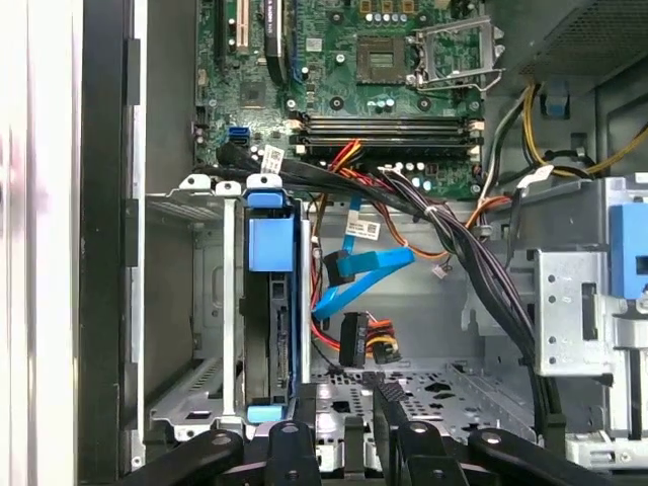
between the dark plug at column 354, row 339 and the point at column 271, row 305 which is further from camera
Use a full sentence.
Given the dark plug at column 354, row 339 and the point at column 271, row 305, the farther one from the lens is the point at column 271, row 305.

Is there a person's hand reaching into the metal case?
No, there isn't.

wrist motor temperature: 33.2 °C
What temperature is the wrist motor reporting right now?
The wrist motor is reporting 33.2 °C.

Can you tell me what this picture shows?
It shows the inside of an open computer case, with a green circuit board, bundled cables and blue parts, and a dark gripper at the bottom edge.

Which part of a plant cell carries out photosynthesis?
The chloroplast.

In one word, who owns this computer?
Unknown

